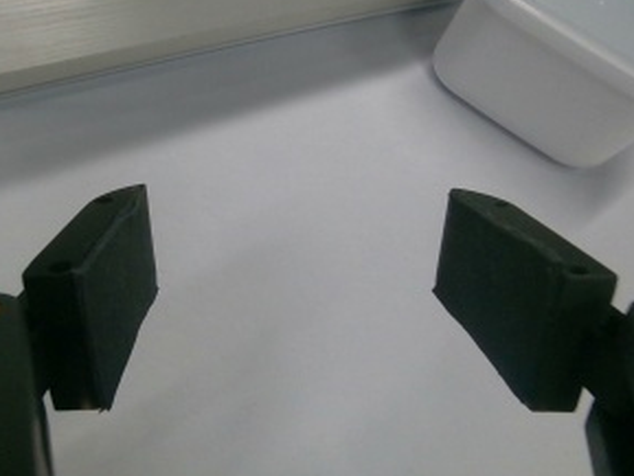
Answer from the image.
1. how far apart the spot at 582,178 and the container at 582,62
Approximately 80 millimeters
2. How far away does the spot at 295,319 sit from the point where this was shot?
Approximately 184 millimeters
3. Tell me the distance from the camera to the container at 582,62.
Approximately 239 millimeters
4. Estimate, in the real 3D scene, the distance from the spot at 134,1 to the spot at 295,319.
Approximately 175 millimeters
